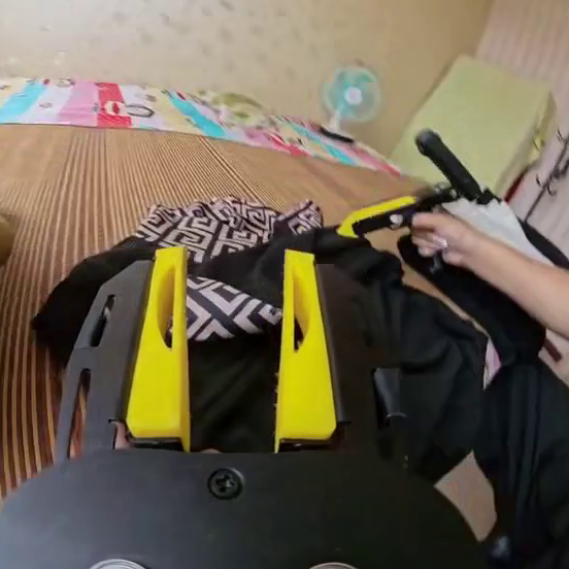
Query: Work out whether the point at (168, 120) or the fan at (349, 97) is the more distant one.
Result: That's the fan at (349, 97).
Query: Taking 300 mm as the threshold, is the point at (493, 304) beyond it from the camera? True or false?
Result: True
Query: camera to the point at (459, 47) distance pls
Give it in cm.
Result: Somewhere near 185.0 cm.
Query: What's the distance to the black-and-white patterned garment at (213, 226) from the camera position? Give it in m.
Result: The black-and-white patterned garment at (213, 226) sits about 0.408 m away.
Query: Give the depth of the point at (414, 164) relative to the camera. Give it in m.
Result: The depth is 2.291 m.
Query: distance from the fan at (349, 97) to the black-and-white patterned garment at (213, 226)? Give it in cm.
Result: Approximately 159.7 cm.
